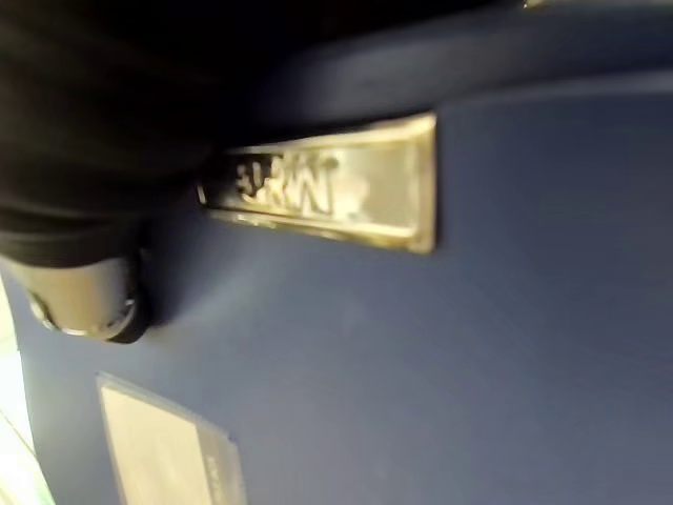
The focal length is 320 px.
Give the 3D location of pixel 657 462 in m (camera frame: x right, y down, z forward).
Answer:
(0.111, 0.067, 0.103)

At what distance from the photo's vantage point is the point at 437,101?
115 mm

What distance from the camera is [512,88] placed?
0.102 meters

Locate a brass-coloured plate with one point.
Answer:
[337, 194]

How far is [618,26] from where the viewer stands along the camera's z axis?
0.284ft

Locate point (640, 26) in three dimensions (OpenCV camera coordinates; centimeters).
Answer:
(8.6, -6.6, 8.4)

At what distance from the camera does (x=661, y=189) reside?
0.296ft

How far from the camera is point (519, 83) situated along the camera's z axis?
100mm

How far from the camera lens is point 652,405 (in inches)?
4.02

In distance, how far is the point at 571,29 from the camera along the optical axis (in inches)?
3.51

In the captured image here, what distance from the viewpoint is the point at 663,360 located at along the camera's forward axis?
0.097 m
